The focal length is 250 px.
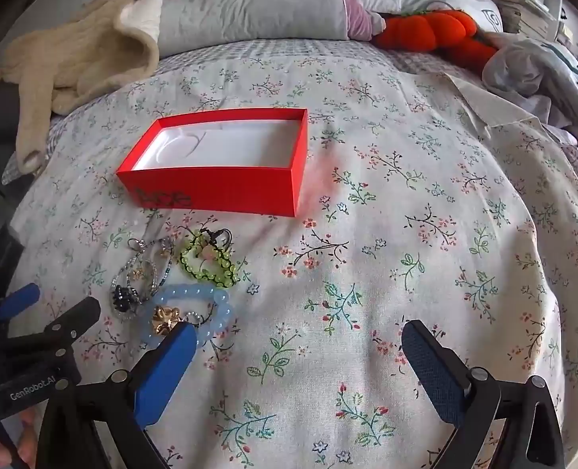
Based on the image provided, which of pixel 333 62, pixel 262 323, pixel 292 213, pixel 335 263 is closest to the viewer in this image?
pixel 262 323

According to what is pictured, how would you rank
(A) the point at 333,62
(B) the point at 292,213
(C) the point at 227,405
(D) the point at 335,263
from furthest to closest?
(A) the point at 333,62 → (B) the point at 292,213 → (D) the point at 335,263 → (C) the point at 227,405

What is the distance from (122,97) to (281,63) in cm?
35.6

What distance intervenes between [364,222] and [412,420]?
0.541ft

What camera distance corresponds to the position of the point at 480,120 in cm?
29.8

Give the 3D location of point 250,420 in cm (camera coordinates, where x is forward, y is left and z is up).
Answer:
(11.9, 2.6, -11.4)

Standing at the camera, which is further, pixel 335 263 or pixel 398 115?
pixel 398 115

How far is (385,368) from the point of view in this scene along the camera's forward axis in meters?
0.140

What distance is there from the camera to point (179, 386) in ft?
0.449

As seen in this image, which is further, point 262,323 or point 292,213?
point 292,213

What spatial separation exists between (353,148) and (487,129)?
0.278 metres

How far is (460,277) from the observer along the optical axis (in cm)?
17.1

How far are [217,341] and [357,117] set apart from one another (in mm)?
311

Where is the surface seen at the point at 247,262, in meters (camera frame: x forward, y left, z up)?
(0.192, 0.033, -0.022)

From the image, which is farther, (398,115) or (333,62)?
(333,62)

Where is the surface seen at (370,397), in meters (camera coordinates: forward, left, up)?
(0.129, -0.053, -0.107)

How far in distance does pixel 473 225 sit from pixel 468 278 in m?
0.061

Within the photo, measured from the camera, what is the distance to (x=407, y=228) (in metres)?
0.201

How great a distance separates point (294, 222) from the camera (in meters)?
0.210

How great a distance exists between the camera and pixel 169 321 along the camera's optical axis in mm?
163

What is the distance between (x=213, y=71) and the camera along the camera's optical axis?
0.386 m

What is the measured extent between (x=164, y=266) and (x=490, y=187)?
0.362m

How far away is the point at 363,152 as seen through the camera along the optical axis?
0.258 metres
